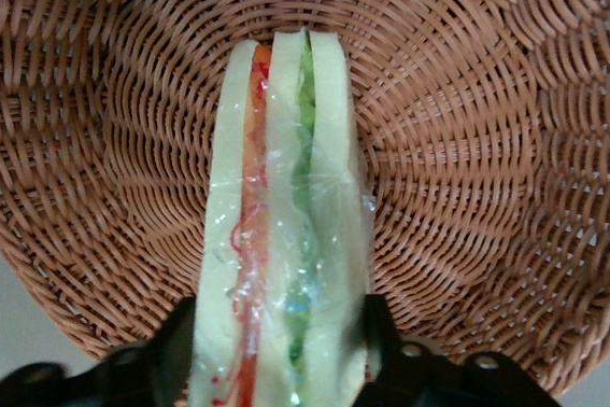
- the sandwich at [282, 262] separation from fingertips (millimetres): 36
